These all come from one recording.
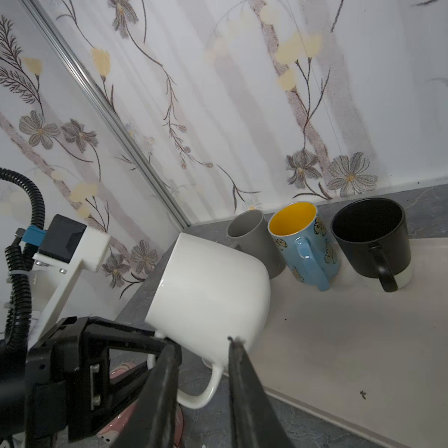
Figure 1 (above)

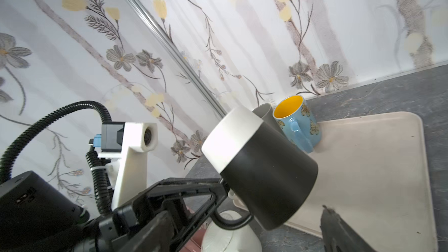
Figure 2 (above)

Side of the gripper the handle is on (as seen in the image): right
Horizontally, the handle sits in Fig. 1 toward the right.
